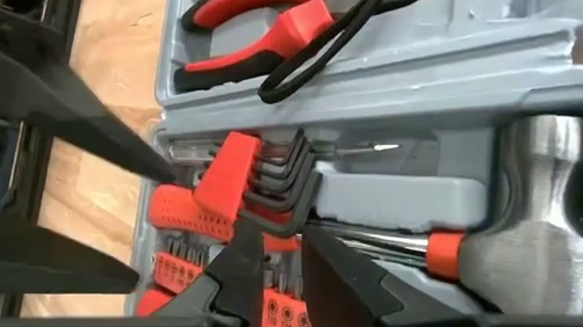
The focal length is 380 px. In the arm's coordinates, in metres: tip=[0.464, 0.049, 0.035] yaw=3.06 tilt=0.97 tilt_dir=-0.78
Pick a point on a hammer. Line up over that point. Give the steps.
Hammer: at (541, 247)
Where the gripper would land: (331, 244)
Error right in the picture: about 0.055 m
Error up in the picture: about -0.002 m
Picture right, in the arm's axes = (cos(yaw), sin(yaw)) = (cos(3.06), sin(3.06)) = (-0.997, 0.082)
Picture up, in the arm's axes = (-sin(yaw), cos(yaw)) = (-0.082, -0.997)
Move = error right * picture right + error up * picture up = 0.055 * (-0.997, 0.082) + (-0.002) * (-0.082, -0.997) = (-0.055, 0.007) m
New position = tip + move = (0.464, 0.049) + (-0.055, 0.007) = (0.409, 0.056) m
Distance to move = sqrt((-0.055)^2 + 0.007^2) = 0.055 m
Lined up to begin with (within 0.02 m)? 0.055 >= 0.02, so no
